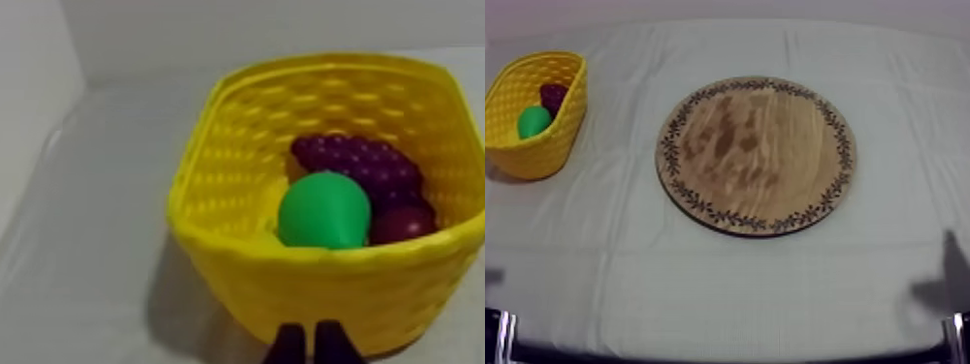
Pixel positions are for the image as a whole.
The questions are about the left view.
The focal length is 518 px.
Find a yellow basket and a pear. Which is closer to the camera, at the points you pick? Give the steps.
Yellow basket: pixel (250, 246), depth ≈ 23.8 cm
Pear: pixel (324, 211), depth ≈ 33.1 cm
Depths: 23.8 < 33.1
Closer: yellow basket
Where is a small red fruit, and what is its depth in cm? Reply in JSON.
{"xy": [403, 221], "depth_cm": 33.9}
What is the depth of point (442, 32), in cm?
60.9
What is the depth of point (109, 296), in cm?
38.4
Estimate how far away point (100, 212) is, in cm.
46.7
